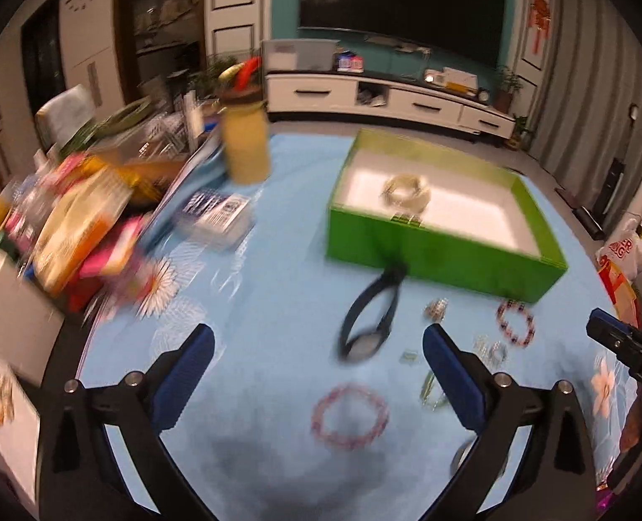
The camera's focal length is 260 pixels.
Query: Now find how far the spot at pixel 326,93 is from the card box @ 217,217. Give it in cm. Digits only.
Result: 162
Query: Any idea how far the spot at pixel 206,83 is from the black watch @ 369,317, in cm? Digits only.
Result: 193
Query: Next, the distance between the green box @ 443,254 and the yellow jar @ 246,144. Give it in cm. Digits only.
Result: 28
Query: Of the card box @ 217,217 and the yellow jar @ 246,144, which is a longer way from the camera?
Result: yellow jar
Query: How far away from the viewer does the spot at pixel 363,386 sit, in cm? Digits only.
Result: 19
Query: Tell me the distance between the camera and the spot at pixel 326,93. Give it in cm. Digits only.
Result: 146
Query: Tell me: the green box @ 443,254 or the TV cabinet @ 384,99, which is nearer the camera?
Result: green box
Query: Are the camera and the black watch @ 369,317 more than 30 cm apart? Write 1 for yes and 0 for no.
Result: 0
